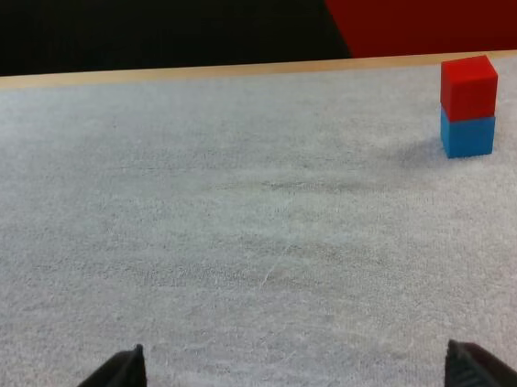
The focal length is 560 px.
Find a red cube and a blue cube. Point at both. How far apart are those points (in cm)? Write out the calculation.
Red cube: pixel (467, 78), depth ≈ 47.1 cm
Blue cube: pixel (466, 137), depth ≈ 50.4 cm
Gap across the image ≈ 4.6 cm
Depth gap = 50.4 - 47.1 = 3.3 cm
Straight-line distance = √(gap across the image² + depth gap²) = √(4.6² + 3.3²) = 5.7 cm
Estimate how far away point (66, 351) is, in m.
0.42
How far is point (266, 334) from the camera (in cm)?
40.5
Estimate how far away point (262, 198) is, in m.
0.52
